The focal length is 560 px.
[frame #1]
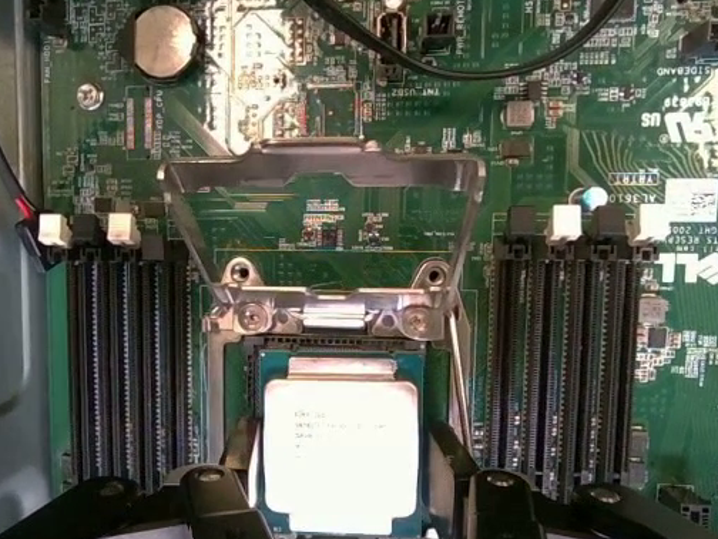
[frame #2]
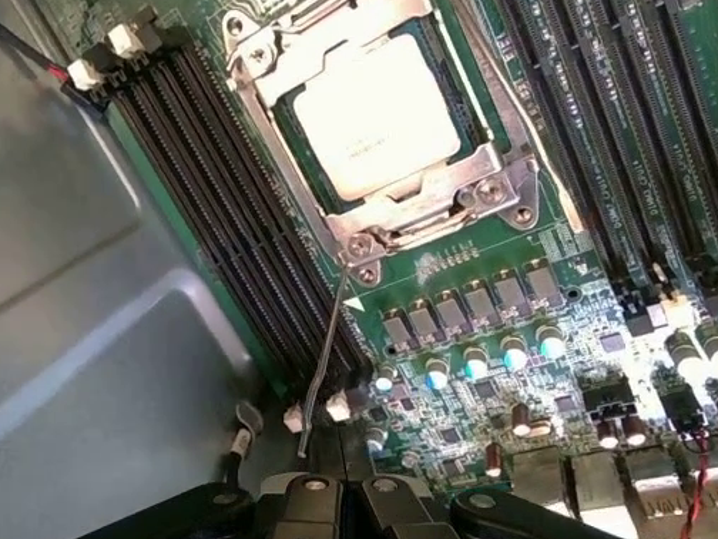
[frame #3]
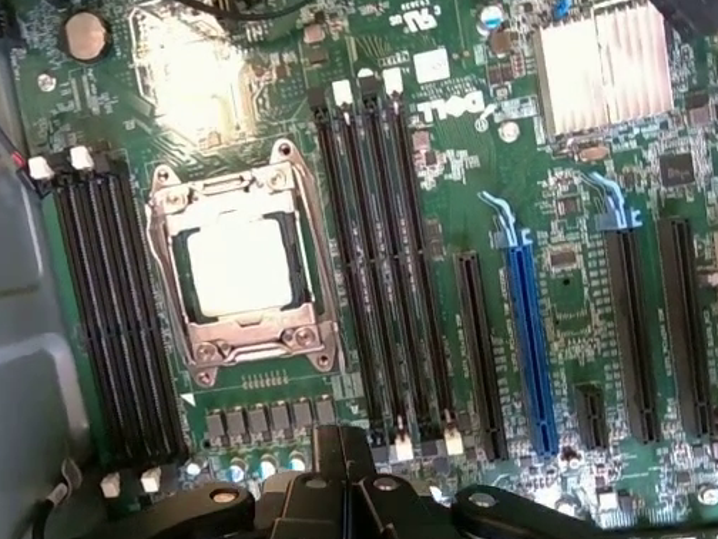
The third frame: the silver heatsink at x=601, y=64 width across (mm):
47
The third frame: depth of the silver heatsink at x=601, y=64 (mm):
214
